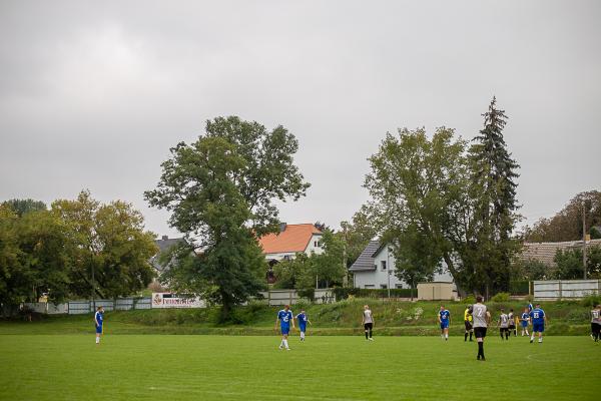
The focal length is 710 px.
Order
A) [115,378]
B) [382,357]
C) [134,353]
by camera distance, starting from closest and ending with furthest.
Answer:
[115,378]
[382,357]
[134,353]

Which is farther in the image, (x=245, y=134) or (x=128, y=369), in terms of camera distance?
(x=245, y=134)

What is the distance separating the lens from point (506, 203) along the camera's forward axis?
7275 centimetres

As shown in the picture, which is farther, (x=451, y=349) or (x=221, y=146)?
(x=221, y=146)

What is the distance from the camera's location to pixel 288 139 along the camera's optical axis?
76.7 m

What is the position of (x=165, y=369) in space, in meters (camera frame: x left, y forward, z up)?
(4.19, 21.98, -5.25)

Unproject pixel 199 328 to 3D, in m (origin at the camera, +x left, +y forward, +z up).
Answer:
(9.00, 63.19, -11.42)

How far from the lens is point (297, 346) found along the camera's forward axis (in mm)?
34719

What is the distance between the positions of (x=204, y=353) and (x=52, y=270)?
50.6 meters

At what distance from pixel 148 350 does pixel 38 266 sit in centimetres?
4624

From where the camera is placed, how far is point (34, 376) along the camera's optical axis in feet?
66.2

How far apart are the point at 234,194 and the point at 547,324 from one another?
105 ft

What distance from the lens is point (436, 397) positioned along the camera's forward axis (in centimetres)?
1462

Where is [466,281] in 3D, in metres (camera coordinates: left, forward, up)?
(-15.94, 67.94, -7.75)

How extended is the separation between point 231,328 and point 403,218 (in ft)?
65.6

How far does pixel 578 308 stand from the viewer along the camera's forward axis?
51.4 meters

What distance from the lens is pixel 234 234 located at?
66438mm

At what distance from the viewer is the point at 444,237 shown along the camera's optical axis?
67.2 metres

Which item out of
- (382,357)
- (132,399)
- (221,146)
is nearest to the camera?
(132,399)

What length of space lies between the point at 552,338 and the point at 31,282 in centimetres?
5352

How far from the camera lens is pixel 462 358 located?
24.6 meters

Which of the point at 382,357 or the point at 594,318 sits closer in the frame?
the point at 382,357

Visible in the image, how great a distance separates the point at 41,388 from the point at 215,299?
5100cm
